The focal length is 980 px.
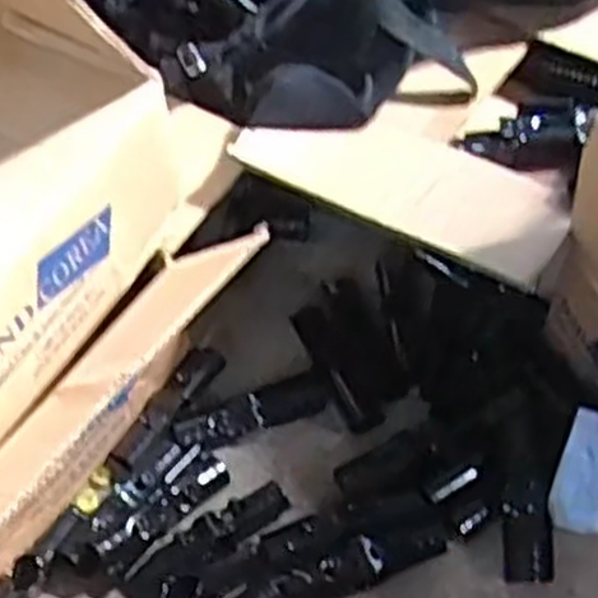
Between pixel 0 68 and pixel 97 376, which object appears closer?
pixel 97 376

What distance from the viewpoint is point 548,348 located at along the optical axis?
823mm

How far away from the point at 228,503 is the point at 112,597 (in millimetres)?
119

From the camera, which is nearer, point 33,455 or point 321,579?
point 33,455

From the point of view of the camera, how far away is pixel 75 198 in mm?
689

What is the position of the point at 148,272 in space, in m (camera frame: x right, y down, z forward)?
(-0.120, -0.020, 0.783)

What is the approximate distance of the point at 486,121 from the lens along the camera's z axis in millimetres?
914

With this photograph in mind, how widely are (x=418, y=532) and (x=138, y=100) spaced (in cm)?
38.1

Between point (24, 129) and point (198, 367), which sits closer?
point (24, 129)

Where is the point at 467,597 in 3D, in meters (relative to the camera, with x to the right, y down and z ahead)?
(0.129, 0.228, 0.729)

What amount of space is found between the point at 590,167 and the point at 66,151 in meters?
0.359

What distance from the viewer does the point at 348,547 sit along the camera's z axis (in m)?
0.743

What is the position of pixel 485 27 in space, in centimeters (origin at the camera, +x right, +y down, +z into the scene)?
(16.8, -24.2, 93.5)

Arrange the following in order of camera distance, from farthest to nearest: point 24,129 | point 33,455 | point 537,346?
point 537,346 > point 24,129 > point 33,455

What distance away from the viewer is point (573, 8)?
0.938m

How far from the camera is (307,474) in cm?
79.8

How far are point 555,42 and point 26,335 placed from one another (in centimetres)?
57.1

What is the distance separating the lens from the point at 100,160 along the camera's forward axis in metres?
0.690

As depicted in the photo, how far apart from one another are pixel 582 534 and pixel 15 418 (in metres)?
0.442

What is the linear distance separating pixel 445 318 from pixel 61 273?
1.207ft

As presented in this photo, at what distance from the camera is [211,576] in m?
0.734

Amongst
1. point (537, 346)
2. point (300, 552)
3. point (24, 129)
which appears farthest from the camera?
point (537, 346)

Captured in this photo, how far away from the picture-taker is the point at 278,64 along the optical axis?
2.815 feet
